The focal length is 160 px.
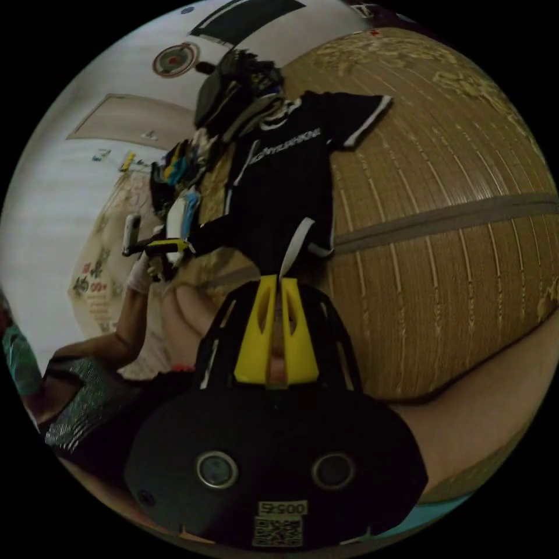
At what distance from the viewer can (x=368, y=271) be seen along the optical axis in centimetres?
28.5

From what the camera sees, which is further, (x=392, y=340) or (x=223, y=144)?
(x=223, y=144)

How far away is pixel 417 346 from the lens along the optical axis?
0.214 m

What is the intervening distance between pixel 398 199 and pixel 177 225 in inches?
44.45

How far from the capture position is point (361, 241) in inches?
11.56

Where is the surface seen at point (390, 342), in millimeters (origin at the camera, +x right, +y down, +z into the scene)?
(214, 106, 252)

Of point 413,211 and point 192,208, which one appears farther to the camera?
point 192,208

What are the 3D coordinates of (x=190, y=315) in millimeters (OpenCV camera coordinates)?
(-354, 126, 625)

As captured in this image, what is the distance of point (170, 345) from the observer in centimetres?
63.0

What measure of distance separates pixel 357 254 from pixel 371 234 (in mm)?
49

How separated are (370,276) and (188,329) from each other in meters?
0.663

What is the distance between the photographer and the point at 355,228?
0.300 m

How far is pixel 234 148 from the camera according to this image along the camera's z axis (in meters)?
0.714

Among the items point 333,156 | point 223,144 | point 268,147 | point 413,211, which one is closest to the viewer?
point 413,211

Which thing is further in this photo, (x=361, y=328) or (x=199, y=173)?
(x=199, y=173)

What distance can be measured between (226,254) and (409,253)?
0.616 metres

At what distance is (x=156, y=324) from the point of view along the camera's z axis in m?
1.405

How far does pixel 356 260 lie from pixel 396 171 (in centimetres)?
21.0

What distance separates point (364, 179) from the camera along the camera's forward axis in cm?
27.5

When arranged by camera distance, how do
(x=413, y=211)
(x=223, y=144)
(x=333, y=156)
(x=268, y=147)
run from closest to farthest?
(x=413, y=211) < (x=333, y=156) < (x=268, y=147) < (x=223, y=144)

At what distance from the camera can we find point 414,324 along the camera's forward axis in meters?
0.221

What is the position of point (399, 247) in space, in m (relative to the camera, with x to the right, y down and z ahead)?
(0.223, -0.069, 0.241)

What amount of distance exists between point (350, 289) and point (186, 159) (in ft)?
4.237
